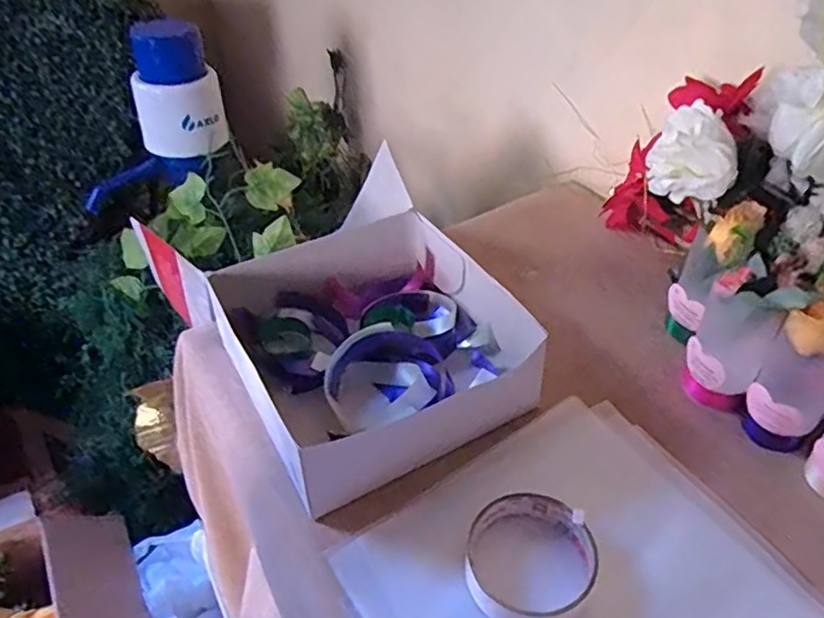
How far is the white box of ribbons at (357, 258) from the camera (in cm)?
53.3
